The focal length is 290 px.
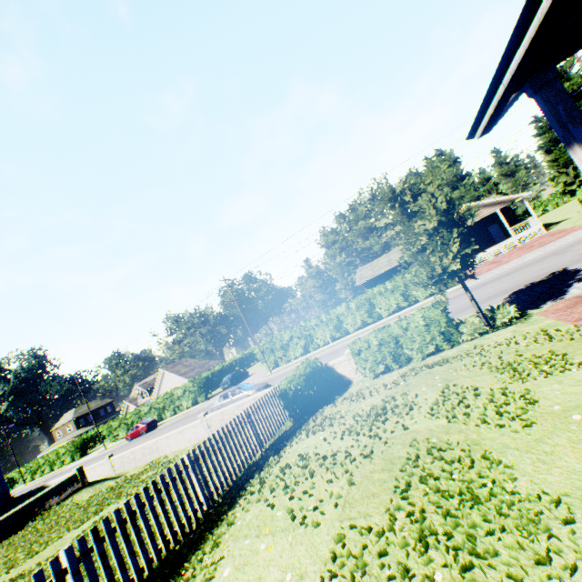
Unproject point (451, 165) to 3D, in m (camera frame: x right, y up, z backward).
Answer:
(39.99, 31.15, -72.50)

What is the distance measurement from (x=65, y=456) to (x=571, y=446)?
69.5 metres

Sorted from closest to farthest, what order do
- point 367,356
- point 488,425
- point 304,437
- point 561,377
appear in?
point 488,425 < point 561,377 < point 304,437 < point 367,356

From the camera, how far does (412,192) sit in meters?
10.6

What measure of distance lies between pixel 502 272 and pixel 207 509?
77.9ft

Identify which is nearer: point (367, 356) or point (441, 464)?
point (441, 464)

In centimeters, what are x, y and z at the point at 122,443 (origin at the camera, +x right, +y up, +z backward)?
(-2302, -2079, -3972)

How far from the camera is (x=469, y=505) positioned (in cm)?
333

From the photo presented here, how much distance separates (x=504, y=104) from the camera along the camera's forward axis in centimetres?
331

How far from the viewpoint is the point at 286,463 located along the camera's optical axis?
654 cm

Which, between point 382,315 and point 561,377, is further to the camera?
point 382,315

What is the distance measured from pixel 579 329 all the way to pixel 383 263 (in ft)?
121

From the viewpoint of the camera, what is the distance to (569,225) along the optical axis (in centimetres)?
2673

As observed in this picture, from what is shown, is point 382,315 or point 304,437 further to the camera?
point 382,315

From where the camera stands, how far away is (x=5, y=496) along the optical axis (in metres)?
22.3

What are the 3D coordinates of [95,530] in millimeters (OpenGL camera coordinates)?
(-3001, -3686, -4477)

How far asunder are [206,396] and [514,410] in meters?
39.6

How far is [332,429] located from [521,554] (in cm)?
495

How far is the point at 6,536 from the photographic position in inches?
589

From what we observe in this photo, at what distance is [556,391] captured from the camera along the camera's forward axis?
4.91 metres

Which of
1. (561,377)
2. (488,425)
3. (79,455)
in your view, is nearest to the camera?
(488,425)

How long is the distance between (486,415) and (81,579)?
21.2 feet

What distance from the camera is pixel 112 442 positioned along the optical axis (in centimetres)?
4681
